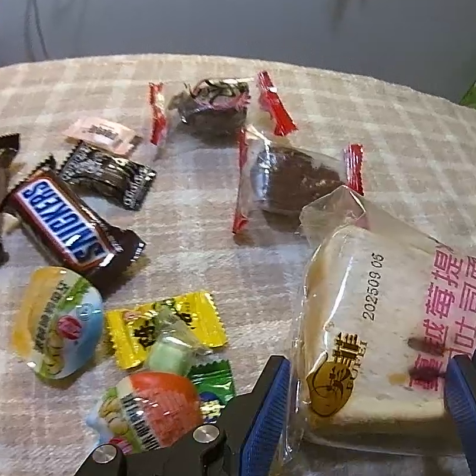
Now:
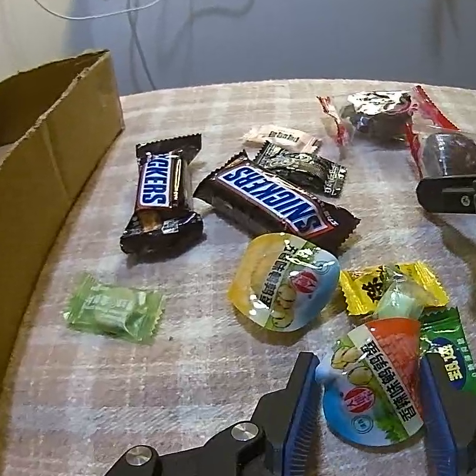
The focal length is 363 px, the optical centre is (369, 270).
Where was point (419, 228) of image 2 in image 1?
[216, 251]
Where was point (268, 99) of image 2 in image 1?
[110, 80]
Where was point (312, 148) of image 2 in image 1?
[128, 147]
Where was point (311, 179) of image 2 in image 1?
[111, 190]
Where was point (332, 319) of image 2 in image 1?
[105, 362]
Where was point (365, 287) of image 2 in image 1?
[137, 332]
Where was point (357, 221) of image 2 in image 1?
[142, 245]
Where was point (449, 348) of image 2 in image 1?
[215, 404]
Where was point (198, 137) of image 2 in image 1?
[17, 137]
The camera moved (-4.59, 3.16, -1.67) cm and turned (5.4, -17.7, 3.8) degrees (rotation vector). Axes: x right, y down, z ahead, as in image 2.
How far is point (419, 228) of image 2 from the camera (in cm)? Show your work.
In image 1: (216, 251)
Lens distortion: too large to triangulate
Depth by eye: about 18.8 cm
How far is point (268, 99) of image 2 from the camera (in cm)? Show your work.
In image 1: (110, 80)
Lens distortion: too large to triangulate
Depth by eye: about 25.6 cm
